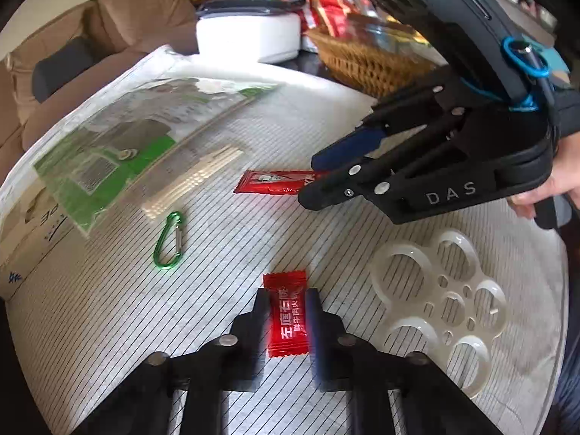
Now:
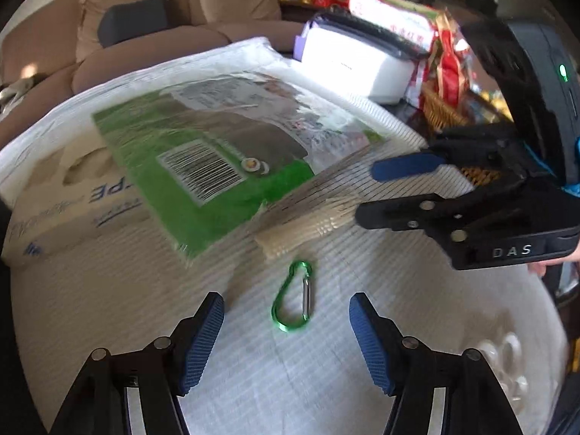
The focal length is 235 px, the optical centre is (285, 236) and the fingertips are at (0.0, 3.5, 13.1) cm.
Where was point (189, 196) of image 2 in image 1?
[84, 192]
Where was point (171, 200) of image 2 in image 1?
[75, 200]
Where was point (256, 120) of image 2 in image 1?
[136, 120]
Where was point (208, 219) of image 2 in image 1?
[94, 203]
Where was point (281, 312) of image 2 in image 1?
[160, 257]
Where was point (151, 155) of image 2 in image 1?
[67, 177]
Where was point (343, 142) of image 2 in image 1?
[210, 107]
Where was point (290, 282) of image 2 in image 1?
[167, 231]
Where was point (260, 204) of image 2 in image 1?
[127, 179]
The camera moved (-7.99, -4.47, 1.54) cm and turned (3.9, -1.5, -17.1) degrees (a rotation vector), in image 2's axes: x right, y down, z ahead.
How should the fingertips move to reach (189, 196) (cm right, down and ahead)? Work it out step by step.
Match in image 1: (84, 192)
Lens distortion: too large to triangulate
Depth by eye ~ 11.6 cm
Right of the camera ~ -5.1 cm
Down from the camera ~ -2.1 cm
Offset = (right, down, depth) - fingertips = (-5.1, -2.1, 11.6) - (0.0, 3.5, 13.1) = (-5.1, -5.6, -1.5) cm
If I closed now, would that point be between the fingertips? no
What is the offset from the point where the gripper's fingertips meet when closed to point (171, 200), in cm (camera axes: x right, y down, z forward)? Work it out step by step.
Match in image 1: (75, 200)
Lens distortion: too large to triangulate
Depth by eye ~ 11.2 cm
Right of the camera ~ -6.0 cm
Down from the camera ~ -1.9 cm
Offset = (right, down, depth) - fingertips = (-6.0, -1.9, 11.2) - (0.0, 3.5, 13.1) = (-6.0, -5.4, -1.9) cm
If I closed now, would that point be between the fingertips? no
